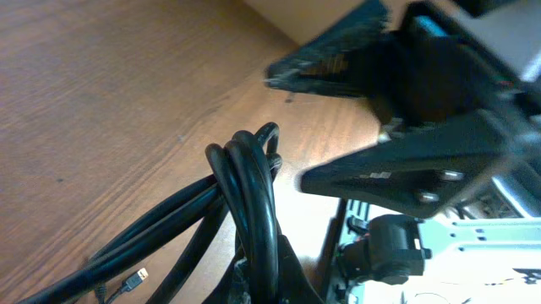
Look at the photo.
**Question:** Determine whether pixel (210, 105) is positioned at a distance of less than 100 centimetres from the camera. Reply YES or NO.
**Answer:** YES.

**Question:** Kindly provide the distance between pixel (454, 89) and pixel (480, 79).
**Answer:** 1.0 centimetres.

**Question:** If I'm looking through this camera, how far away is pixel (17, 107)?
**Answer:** 36.9 centimetres.

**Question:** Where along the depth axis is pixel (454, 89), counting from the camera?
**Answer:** 12.3 centimetres.

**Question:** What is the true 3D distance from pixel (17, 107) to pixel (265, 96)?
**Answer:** 42.7 centimetres.

